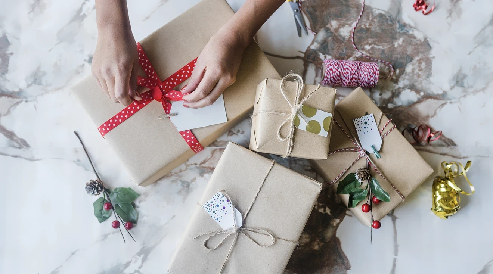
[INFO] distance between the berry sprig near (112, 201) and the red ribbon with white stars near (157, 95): 9.3 in
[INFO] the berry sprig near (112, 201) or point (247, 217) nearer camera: point (247, 217)
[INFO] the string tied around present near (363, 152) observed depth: 23.8 in
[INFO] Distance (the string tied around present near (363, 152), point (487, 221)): 12.1 in
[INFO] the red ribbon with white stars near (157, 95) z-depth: 22.9 in
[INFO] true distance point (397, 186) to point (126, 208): 19.4 in
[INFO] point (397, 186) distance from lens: 24.0 in
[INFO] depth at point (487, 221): 26.8 in
